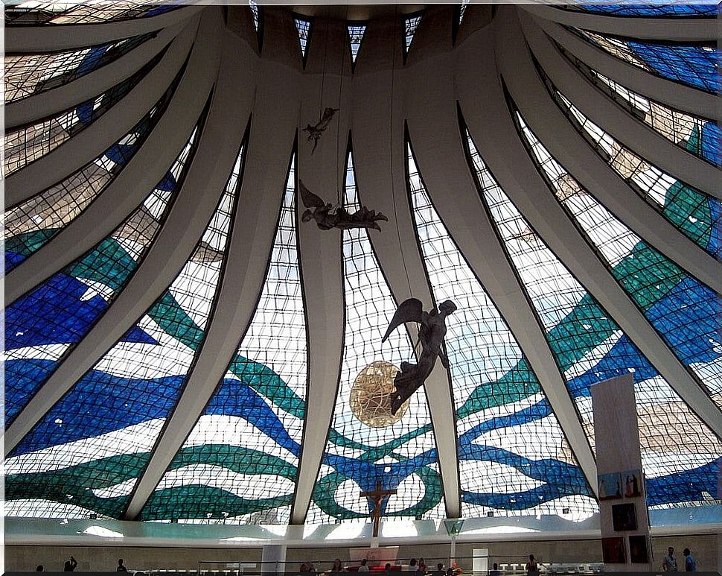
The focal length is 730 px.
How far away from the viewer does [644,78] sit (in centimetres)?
2048

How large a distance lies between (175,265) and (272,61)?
8419 millimetres

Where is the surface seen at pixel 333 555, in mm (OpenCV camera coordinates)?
(-1414, 13534, 36844)

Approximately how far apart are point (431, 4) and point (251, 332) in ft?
49.8

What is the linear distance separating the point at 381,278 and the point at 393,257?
4.25 ft

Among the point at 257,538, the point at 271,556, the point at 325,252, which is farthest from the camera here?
the point at 257,538

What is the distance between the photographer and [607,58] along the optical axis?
814 inches

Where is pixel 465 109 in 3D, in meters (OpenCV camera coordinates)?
(3.79, -6.45, 26.38)

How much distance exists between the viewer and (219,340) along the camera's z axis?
101 ft

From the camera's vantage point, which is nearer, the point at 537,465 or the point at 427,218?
the point at 427,218

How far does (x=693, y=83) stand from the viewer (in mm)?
19484

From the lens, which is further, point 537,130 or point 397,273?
point 397,273

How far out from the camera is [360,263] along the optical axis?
3042 centimetres

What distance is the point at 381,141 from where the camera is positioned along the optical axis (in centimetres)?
2762

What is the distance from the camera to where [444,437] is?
34.1 m

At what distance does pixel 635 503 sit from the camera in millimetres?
17422

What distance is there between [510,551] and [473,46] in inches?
903

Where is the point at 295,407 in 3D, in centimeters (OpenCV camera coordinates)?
(-303, 558, 3388)

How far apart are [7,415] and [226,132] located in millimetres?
14113

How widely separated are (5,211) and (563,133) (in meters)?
18.3

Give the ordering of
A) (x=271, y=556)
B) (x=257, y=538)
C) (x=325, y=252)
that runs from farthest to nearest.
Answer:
(x=257, y=538), (x=325, y=252), (x=271, y=556)

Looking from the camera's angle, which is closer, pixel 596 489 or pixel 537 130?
pixel 537 130

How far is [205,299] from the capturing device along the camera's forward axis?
29.7 meters
